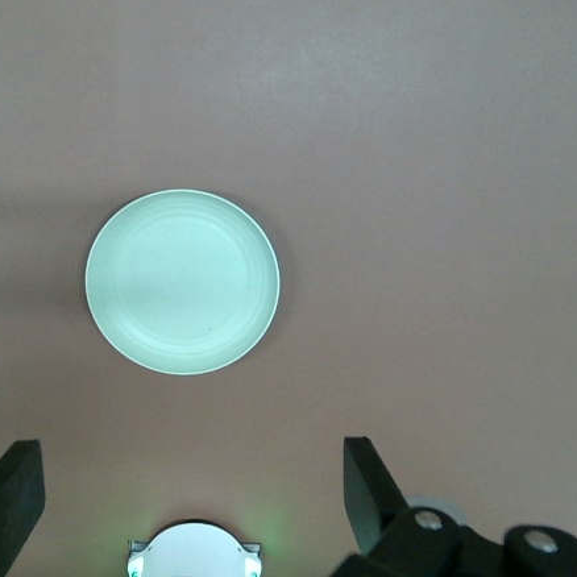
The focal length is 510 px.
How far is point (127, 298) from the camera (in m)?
0.607
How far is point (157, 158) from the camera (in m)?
0.573
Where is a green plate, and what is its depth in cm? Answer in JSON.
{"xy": [181, 266], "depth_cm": 60.1}
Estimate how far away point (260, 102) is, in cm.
55.9
